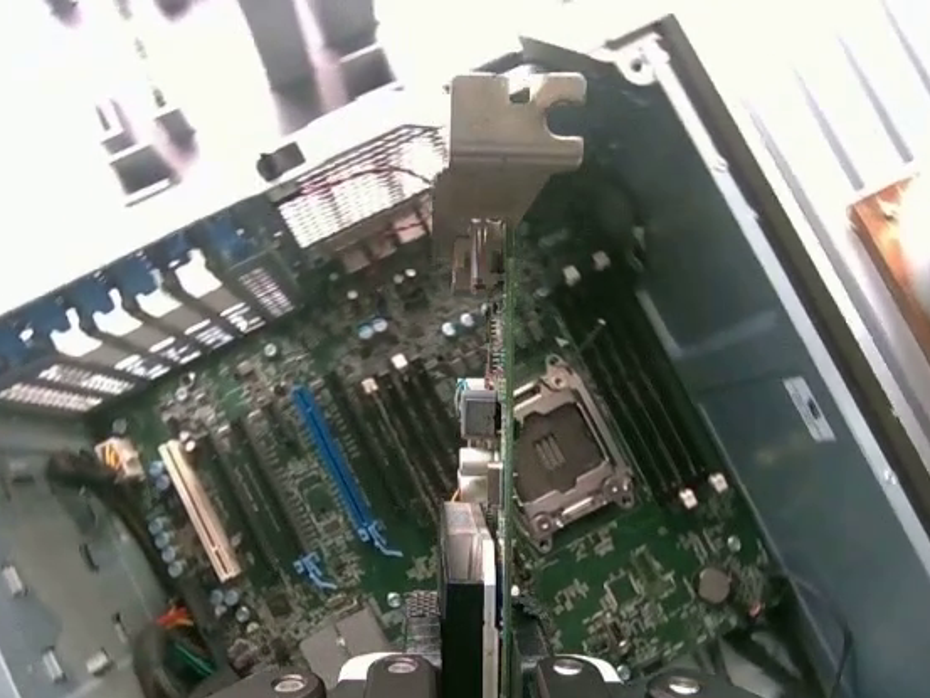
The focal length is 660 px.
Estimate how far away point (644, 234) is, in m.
0.36
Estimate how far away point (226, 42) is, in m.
0.43
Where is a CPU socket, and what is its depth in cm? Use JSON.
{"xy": [570, 470], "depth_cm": 39.3}
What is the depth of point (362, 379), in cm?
39.6
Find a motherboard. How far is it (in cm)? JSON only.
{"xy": [295, 463], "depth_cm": 39.2}
